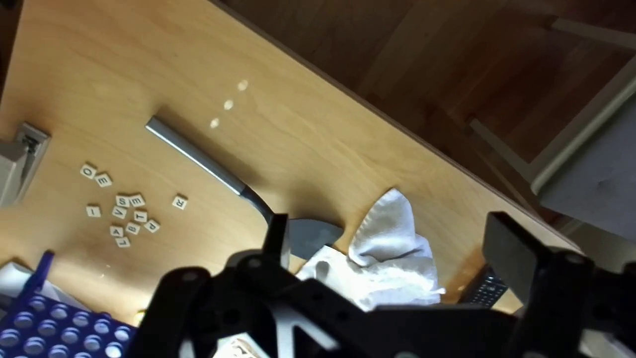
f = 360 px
farther from camera: the handle at (196,155) or pixel (424,331)? The handle at (196,155).
Find the real distance, not the image one, between pixel (368,166) and pixel (573,164). 0.643 m.
Can you tell me which is farther away, pixel (368,166) or pixel (538,134)? Pixel (538,134).
At what distance from the camera does pixel (390,89) appear? 1.296 m.
Does pixel (205,35) sit beyond the 0.2 m mark from the camera? Answer yes or no. Yes.
distance pixel (424,331) and the handle at (196,155) 0.471 m.
Quick sanity check: pixel (573,164) more than 0.5 m out from the camera? Answer yes or no. Yes.
Distance of pixel (229,102) from the lens? 0.493 m.
